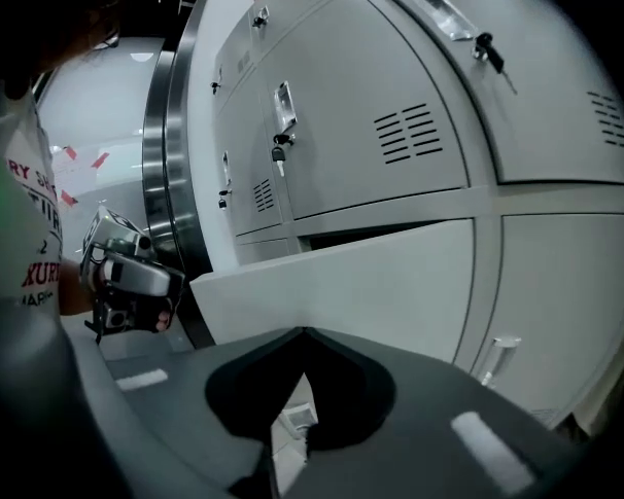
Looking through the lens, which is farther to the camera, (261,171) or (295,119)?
(261,171)

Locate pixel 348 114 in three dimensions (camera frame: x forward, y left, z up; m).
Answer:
(0.168, -0.049, 0.180)

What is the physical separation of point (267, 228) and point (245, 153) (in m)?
0.205

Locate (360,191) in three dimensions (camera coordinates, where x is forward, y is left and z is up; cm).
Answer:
(19.0, -6.3, 7.5)

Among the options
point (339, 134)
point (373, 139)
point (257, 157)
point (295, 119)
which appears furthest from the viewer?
point (257, 157)

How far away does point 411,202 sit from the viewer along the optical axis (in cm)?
15.4

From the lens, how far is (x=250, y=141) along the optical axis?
1.041 feet

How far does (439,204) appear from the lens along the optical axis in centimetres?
13.5

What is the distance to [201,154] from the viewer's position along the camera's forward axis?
0.430 metres

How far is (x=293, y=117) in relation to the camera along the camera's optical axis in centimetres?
22.3

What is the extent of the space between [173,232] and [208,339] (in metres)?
0.436

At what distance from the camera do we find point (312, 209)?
25.0 centimetres

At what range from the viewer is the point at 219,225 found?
1.593ft

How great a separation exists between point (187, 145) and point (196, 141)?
0.135 feet

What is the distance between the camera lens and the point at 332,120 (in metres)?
0.185

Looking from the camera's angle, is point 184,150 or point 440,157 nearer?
point 440,157

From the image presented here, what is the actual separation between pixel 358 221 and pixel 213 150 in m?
0.592

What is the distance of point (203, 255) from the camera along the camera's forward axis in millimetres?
438

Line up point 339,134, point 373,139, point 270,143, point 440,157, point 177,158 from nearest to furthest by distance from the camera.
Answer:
point 440,157 → point 373,139 → point 339,134 → point 270,143 → point 177,158

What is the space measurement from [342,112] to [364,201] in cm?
12.9

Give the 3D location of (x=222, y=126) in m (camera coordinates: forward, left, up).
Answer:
(0.395, 0.293, 0.411)

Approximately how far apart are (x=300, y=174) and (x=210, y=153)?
458 mm

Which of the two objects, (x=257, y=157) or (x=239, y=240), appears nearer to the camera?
(x=257, y=157)
